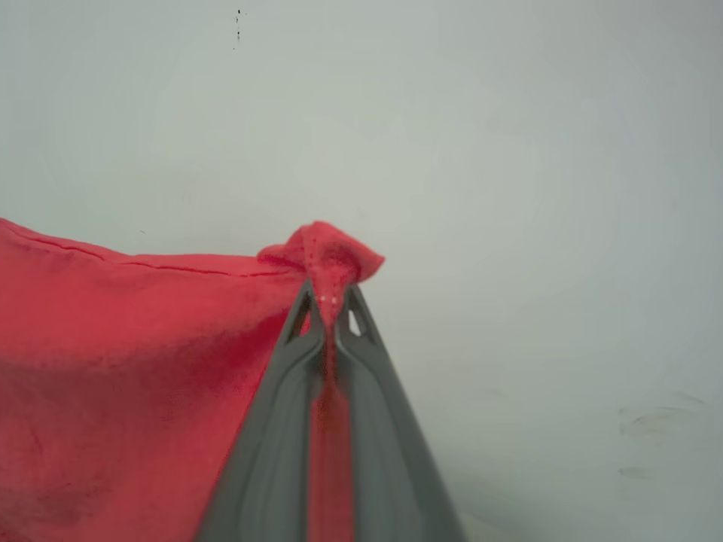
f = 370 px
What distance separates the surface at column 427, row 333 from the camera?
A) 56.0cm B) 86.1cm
A) 56.0cm
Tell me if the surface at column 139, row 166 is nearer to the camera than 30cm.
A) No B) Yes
A) No
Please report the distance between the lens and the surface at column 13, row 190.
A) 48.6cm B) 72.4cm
B) 72.4cm
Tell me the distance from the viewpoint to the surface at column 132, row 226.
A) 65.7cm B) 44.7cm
A) 65.7cm
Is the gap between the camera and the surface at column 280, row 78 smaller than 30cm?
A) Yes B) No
B) No
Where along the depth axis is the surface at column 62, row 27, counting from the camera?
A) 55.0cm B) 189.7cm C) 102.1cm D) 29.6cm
A) 55.0cm
